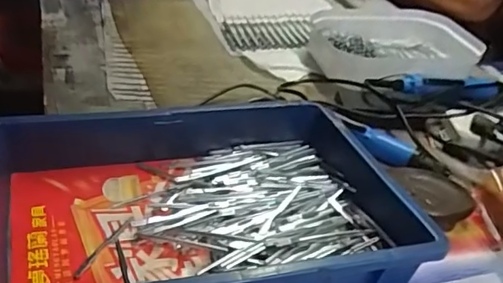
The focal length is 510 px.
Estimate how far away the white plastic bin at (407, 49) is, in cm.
91.9
